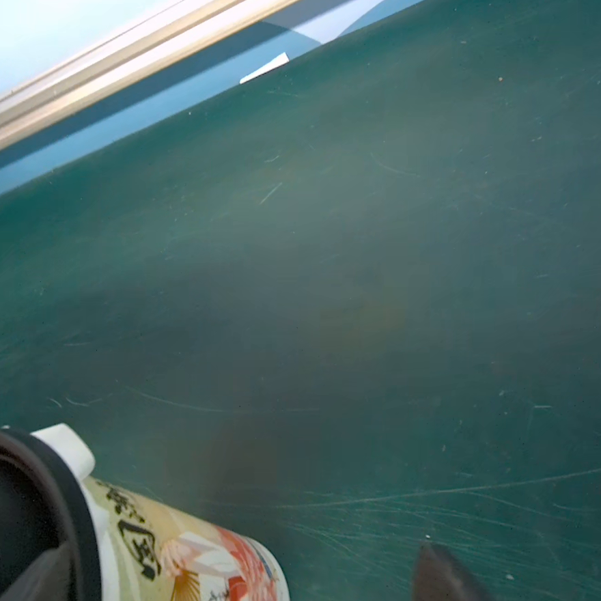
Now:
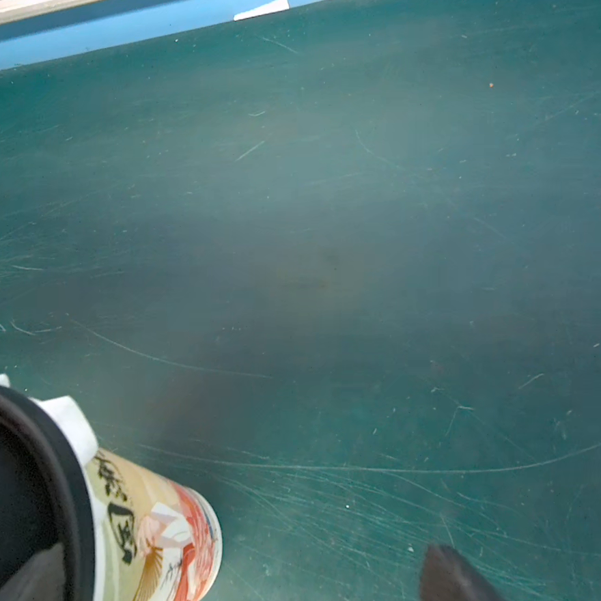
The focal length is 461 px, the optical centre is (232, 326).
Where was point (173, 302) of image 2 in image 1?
[214, 350]
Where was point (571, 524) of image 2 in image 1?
out of view
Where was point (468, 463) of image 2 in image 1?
[558, 467]
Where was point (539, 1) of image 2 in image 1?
out of view
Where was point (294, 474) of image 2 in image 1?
[362, 508]
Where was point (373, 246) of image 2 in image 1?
[408, 258]
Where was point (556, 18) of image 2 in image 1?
[557, 3]
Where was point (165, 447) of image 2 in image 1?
[224, 498]
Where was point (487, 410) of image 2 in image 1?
[567, 405]
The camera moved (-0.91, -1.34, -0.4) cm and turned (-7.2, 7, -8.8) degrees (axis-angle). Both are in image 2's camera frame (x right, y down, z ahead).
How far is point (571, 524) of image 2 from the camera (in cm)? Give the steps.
Same point in image 1: out of view, so can't triangulate
Depth by eye ~ 22.2 cm
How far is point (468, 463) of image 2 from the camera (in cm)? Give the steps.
Same point in image 1: (558, 467)
Lens distortion: small, but non-square pixels can throw off triangulation
Depth by eye ~ 24.1 cm
